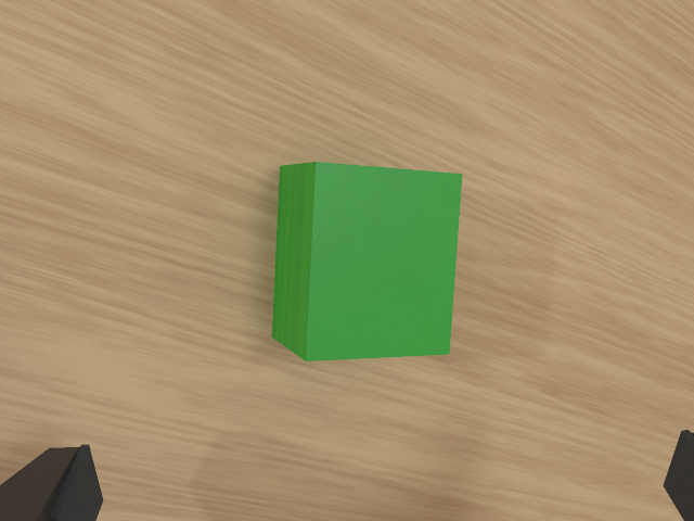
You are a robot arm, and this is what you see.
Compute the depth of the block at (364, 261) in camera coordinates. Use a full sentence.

The camera sees the block at (364, 261) at a depth of 119 millimetres.

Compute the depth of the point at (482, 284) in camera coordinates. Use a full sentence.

The camera sees the point at (482, 284) at a depth of 156 millimetres.

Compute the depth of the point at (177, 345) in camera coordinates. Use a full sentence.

The camera sees the point at (177, 345) at a depth of 128 millimetres.

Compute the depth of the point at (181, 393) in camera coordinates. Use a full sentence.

The camera sees the point at (181, 393) at a depth of 129 millimetres.

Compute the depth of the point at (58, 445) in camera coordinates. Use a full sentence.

The camera sees the point at (58, 445) at a depth of 121 millimetres.

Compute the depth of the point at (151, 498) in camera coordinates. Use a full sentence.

The camera sees the point at (151, 498) at a depth of 129 millimetres.

